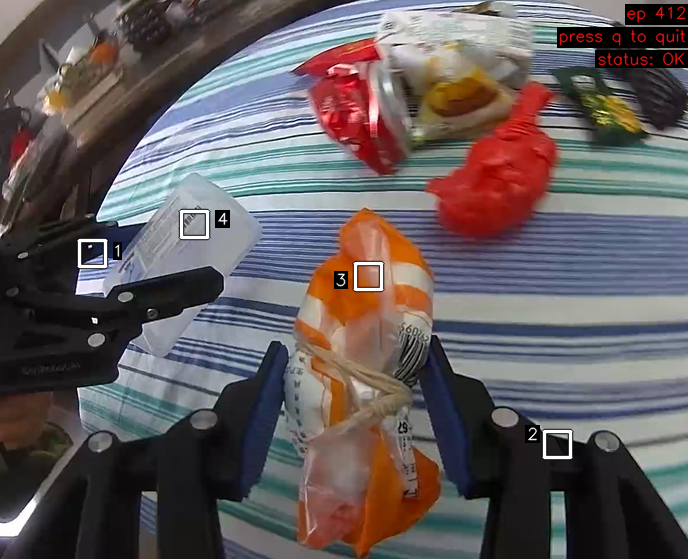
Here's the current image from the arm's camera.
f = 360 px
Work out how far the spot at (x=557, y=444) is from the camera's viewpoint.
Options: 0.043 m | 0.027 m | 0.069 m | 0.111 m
0.069 m
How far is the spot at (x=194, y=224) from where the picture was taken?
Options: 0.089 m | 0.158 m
0.158 m
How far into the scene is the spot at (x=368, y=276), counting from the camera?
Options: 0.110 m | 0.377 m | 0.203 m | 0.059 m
0.110 m
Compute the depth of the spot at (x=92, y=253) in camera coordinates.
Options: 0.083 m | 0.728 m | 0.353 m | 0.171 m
0.171 m
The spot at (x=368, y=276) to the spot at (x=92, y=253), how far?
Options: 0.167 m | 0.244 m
0.167 m
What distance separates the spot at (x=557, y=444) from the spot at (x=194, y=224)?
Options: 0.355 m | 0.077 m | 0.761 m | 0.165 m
0.165 m
